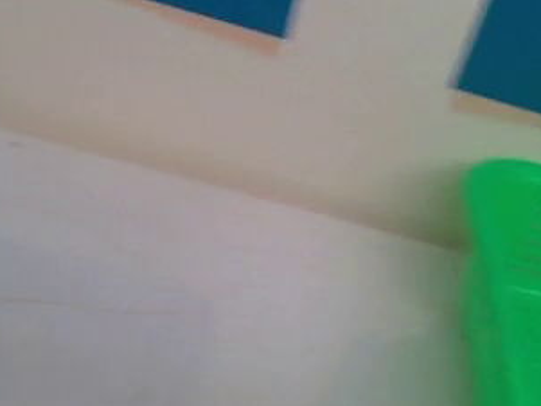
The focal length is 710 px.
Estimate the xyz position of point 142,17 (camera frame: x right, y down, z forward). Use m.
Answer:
(-0.091, -0.133, 0.522)

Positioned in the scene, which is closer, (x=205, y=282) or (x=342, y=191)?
(x=205, y=282)

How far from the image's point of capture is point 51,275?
44.6cm

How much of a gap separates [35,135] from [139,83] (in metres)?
0.104

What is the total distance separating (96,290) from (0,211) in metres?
0.098

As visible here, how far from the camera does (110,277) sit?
456 millimetres

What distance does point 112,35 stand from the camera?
533mm

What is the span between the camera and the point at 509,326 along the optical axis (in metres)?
0.348

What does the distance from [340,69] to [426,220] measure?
0.475 ft

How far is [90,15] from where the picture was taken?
52.8cm

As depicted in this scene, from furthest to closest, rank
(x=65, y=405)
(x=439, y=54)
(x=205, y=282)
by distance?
(x=439, y=54)
(x=205, y=282)
(x=65, y=405)

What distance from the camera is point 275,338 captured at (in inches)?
17.41

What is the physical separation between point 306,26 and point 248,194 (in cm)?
14.2

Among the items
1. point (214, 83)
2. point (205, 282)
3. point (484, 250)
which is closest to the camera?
point (484, 250)

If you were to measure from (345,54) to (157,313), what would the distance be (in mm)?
228

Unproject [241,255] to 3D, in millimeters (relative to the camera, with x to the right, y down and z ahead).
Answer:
(-20, 38, 502)

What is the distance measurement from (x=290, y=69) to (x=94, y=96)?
155 millimetres

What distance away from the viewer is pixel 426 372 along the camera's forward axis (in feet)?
1.459

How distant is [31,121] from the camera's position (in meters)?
0.579

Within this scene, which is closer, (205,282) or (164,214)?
(205,282)

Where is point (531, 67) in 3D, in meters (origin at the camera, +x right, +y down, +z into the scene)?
(0.184, -0.095, 0.498)

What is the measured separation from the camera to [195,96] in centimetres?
54.9

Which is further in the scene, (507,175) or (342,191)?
(342,191)
